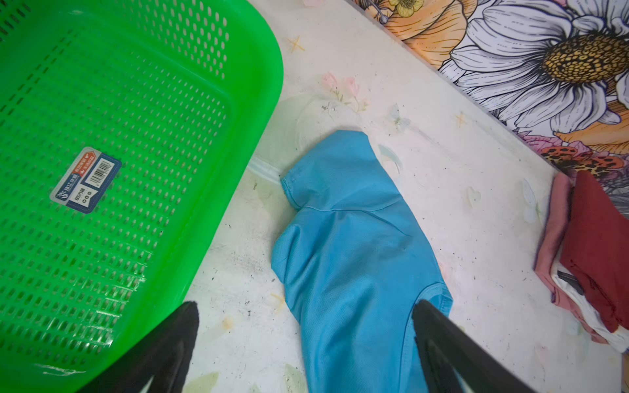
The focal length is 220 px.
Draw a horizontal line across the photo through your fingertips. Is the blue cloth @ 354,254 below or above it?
above

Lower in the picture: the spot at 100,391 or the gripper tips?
the spot at 100,391

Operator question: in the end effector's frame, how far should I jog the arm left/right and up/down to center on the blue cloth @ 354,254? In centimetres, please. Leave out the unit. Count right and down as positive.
[+6, +11]

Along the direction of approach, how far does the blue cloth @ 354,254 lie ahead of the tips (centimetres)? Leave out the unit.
16

